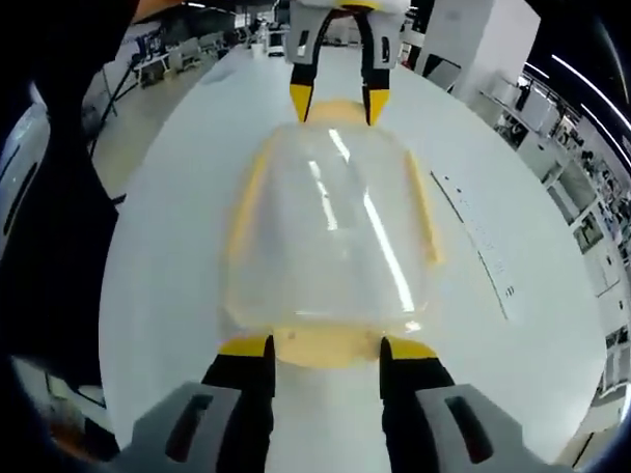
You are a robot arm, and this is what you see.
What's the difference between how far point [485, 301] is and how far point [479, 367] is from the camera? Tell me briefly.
Point [485, 301] is farther by 0.049 meters.
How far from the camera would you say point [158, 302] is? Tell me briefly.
I'd say 0.202 meters.
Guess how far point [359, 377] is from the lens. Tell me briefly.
Around 0.179 meters.
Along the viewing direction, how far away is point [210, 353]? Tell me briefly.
About 0.181 meters from the camera.
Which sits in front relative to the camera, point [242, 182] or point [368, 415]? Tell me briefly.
point [368, 415]
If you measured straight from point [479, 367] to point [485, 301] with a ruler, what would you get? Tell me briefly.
Just about 0.093 meters.
